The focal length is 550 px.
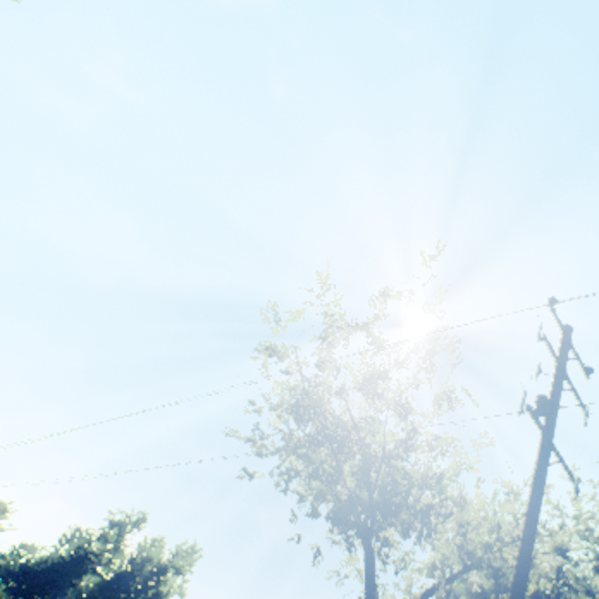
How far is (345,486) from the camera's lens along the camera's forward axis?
1947 centimetres

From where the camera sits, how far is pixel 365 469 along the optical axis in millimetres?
16836

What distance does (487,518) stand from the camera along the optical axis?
68.8 ft

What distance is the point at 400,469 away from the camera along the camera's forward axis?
15.2 metres

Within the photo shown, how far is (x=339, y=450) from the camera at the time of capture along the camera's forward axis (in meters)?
20.5

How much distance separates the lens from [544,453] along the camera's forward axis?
8.28m
